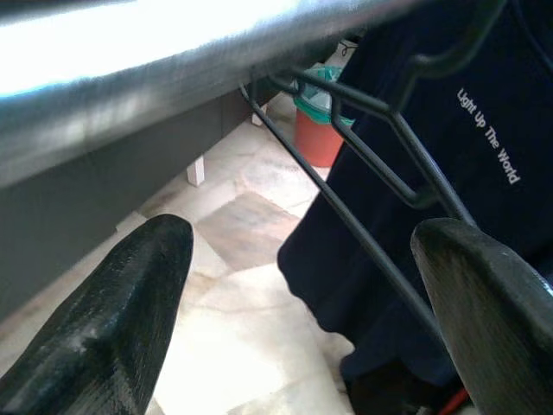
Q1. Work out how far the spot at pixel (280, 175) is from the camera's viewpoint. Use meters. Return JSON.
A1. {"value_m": 1.232}

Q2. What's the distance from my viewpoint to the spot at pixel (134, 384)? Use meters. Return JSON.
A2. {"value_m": 0.065}

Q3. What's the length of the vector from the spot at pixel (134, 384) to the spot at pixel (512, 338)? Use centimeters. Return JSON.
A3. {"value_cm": 6.8}

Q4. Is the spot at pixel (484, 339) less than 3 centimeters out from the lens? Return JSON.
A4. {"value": false}

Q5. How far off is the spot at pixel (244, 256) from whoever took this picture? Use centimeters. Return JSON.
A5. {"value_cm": 100.9}

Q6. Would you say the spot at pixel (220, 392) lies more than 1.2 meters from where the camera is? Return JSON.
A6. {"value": false}

